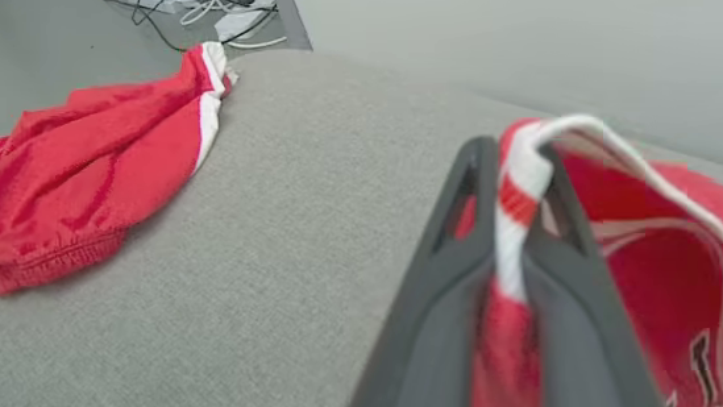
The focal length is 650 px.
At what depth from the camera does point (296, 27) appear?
1.16 m

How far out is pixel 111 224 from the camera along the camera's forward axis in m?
0.45

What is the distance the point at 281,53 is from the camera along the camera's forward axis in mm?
680

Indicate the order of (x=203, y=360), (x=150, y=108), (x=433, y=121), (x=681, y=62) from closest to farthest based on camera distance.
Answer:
(x=203, y=360)
(x=433, y=121)
(x=150, y=108)
(x=681, y=62)

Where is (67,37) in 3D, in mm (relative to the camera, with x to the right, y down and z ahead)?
(-728, -426, 1777)

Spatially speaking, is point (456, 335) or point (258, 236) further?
point (258, 236)

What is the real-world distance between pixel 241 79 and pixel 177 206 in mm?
184

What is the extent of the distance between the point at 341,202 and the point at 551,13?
0.43 m

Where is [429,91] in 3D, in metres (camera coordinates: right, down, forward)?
(0.056, -0.094, 0.535)

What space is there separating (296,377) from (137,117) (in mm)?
283

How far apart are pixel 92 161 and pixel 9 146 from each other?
0.06 m

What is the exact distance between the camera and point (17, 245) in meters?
0.44

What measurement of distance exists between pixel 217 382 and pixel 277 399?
0.119 ft

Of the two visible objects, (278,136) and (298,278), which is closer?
(298,278)

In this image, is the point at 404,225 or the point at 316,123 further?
the point at 316,123

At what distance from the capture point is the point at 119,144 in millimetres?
522

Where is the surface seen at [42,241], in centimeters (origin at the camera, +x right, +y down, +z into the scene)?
(-18.5, 2.0, 43.7)

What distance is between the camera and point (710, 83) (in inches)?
23.97

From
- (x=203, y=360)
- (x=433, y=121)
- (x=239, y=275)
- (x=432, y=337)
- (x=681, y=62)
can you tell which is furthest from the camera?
(x=681, y=62)

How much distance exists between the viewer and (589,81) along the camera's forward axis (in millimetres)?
736

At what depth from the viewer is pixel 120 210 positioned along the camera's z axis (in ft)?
1.49

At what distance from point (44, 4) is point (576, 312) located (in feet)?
7.29

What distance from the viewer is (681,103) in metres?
0.65
